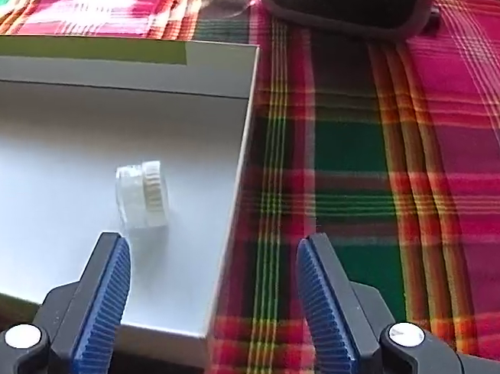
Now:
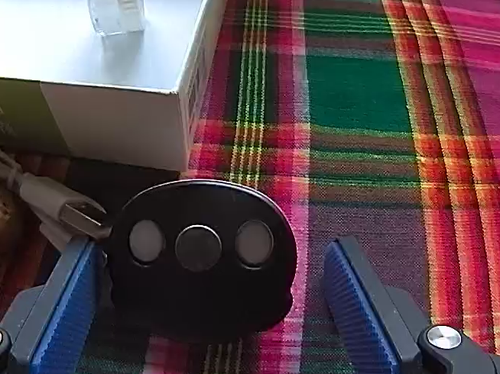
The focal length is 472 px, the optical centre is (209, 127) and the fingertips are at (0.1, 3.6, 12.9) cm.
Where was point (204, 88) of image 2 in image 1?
[225, 291]
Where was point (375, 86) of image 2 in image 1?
[377, 275]
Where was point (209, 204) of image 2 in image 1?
out of view
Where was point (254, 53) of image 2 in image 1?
[269, 244]
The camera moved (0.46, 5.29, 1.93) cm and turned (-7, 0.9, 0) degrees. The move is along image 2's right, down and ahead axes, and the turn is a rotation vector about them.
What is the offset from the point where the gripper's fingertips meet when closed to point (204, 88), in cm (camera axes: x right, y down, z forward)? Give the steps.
Match in image 1: (225, 291)
Lens distortion: small
Without the rotation = (225, 291) rotated by (7, -0.9, 0) degrees = (217, 229)
Shift in y = 229 - 88 = 141 px
Pixels from centre = 229 - 127 = 102 px
Depth = (focal length * move down - pixels from centre * move ahead) / shift = (472 * 5.29 - 102 * 1.93) / 141 = (2496.88 - 196.86) / 141 = 2300.02 / 141 = 16.3 cm
Right of the camera = (x - centre x) * depth / focal length = (204 - 209) * 16.3 / 472 = -0.2 cm
Down from the camera = (y - centre y) * depth / focal length = (88 - 127) * 16.3 / 472 = -1.3 cm
Offset = (right, down, depth) - fingertips = (-0.2, -1.3, 16.3) - (0.1, 3.6, 12.9) = (-0.3, -4.9, 3.4) cm
Between the fingers? no
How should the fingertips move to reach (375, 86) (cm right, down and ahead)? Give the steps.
Match in image 1: (377, 275)
Lens distortion: too large to triangulate
Depth by eye ≈ 16.4 cm
Right of the camera ≈ 6.0 cm
Down from the camera ≈ -1.5 cm
Offset = (right, down, depth) - fingertips = (6.0, -1.5, 16.4) - (0.1, 3.6, 12.9) = (5.9, -5.1, 3.5) cm
Between the fingers? no
